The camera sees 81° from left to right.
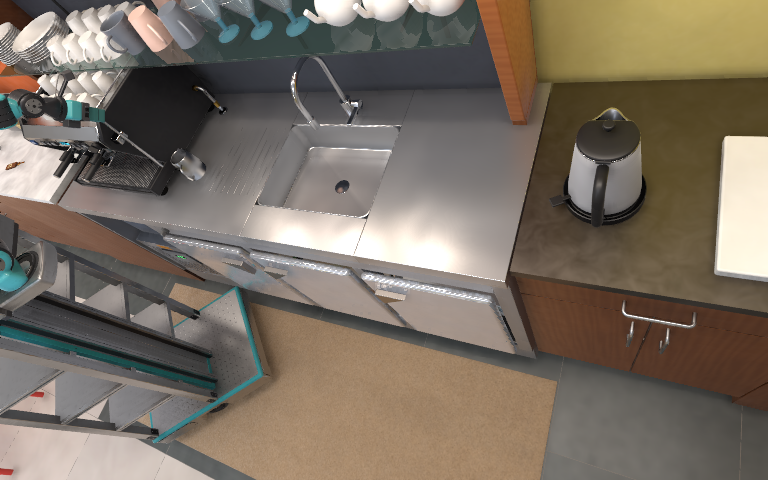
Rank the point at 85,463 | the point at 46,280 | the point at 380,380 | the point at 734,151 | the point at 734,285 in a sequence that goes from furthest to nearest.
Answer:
the point at 85,463 > the point at 380,380 > the point at 46,280 > the point at 734,151 > the point at 734,285

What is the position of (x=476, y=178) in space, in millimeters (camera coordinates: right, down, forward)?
(256, -170, 1251)

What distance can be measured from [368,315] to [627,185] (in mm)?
1202

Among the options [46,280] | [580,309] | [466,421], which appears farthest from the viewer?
[466,421]

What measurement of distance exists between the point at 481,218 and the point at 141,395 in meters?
1.768

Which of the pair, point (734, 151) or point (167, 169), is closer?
point (734, 151)

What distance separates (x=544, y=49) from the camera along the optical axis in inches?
47.86

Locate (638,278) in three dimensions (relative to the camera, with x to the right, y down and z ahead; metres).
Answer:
(0.555, 0.084, 0.984)

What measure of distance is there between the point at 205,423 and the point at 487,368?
1.460 metres

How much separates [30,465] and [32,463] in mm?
15

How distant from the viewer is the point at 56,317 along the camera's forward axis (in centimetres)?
160.3

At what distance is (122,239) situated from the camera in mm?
2319

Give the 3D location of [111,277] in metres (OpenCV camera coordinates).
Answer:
(-1.202, 0.165, 1.991)

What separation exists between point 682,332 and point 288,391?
1711mm

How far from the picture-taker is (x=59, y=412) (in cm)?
181.8

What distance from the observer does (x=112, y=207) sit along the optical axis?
71.46 inches

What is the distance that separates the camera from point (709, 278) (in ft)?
3.065

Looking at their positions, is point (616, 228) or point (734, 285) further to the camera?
point (616, 228)

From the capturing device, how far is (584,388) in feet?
5.805

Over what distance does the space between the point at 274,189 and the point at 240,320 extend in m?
1.025

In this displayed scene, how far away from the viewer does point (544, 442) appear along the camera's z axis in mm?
1732

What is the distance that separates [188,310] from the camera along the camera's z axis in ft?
7.824

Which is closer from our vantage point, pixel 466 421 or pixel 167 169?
pixel 167 169
